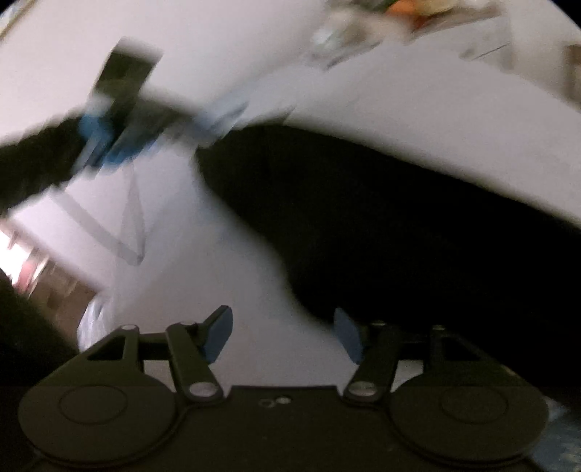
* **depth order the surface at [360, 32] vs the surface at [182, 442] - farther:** the surface at [360, 32]
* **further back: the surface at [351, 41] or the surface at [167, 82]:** the surface at [167, 82]
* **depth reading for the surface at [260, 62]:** 591 mm
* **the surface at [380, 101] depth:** 336 mm
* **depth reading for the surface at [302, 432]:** 44 mm
